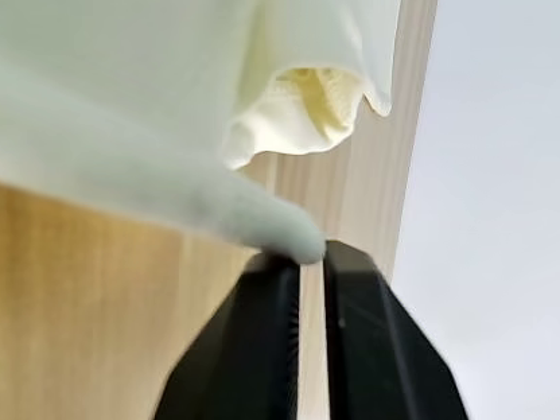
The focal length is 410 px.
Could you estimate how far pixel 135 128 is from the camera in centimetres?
9.8

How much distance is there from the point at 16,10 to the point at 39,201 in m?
0.039

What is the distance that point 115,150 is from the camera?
0.091m

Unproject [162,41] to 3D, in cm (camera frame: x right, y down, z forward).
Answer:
(-3.0, -4.3, 10.6)

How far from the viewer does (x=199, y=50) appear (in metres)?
0.116

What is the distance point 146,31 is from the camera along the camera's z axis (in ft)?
0.333

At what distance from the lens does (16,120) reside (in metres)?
0.078

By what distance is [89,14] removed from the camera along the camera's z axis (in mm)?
90

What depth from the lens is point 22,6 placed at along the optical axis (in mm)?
79

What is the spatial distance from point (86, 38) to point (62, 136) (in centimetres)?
2.3

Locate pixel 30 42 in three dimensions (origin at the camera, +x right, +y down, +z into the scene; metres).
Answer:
(-0.049, -0.033, 0.081)

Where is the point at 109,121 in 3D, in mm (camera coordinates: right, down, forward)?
(-39, -20, 93)

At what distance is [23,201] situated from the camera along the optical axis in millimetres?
92

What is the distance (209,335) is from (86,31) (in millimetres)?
71

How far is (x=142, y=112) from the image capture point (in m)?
0.102
